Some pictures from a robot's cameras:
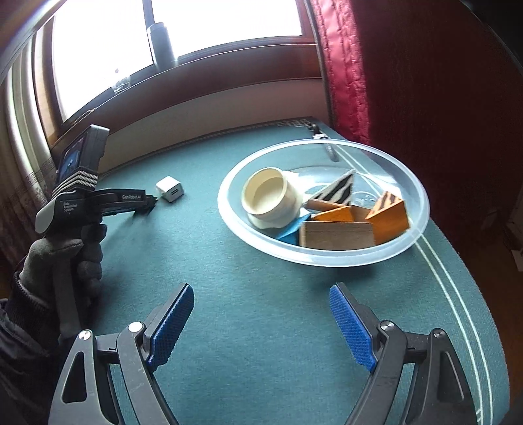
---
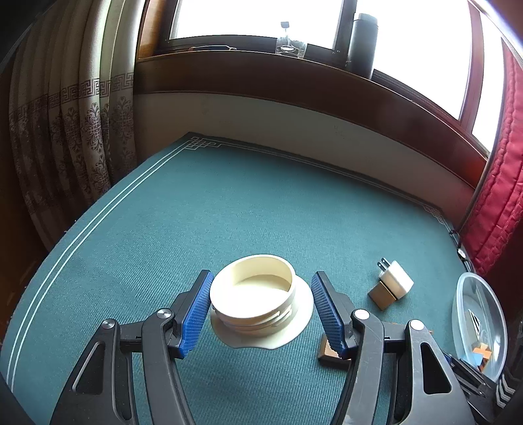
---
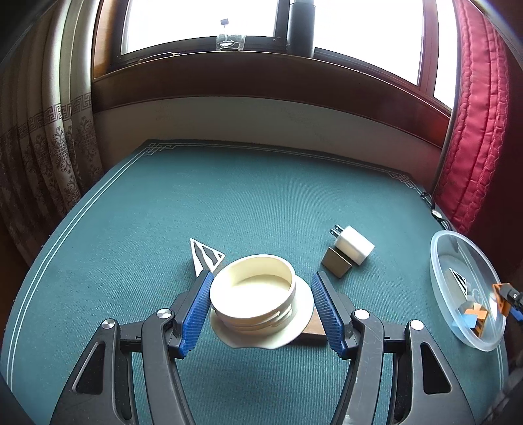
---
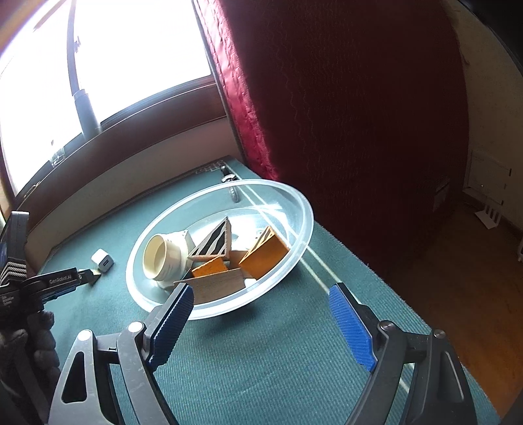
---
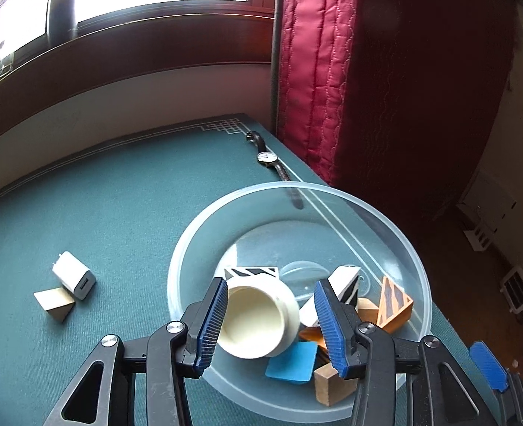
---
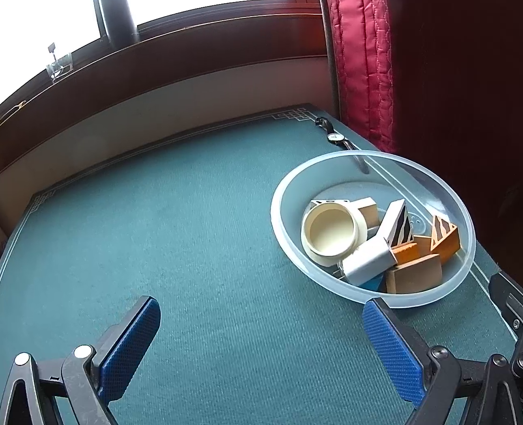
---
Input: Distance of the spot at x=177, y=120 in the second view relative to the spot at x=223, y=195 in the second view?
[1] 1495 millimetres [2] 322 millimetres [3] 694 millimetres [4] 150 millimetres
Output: 2
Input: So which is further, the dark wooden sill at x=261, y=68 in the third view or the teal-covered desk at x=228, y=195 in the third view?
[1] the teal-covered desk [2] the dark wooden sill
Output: 2
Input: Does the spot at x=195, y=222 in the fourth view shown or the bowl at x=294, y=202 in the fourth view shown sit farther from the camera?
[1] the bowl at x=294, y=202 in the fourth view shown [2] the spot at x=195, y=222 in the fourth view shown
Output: 2
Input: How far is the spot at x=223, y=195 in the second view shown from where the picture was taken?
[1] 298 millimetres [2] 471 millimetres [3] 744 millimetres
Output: 1
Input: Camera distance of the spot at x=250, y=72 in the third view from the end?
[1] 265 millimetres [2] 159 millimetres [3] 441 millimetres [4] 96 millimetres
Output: 1
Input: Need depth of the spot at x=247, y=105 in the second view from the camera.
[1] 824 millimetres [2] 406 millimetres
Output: 2
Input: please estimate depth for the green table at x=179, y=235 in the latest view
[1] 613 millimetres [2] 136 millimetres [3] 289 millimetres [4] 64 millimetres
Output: 3
